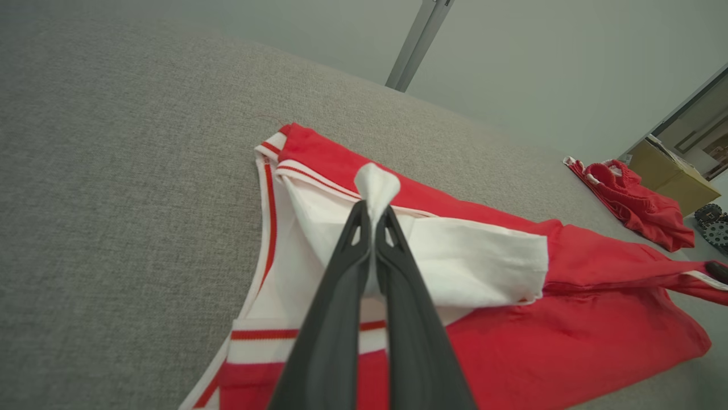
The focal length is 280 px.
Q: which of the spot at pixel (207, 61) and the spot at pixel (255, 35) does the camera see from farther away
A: The spot at pixel (255, 35).
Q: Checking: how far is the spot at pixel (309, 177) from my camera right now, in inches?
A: 6.7 inches.
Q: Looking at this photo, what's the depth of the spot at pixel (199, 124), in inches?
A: 7.0 inches.
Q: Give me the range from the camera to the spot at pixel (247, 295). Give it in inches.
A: 4.9 inches.
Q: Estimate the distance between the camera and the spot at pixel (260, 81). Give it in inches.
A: 9.3 inches.
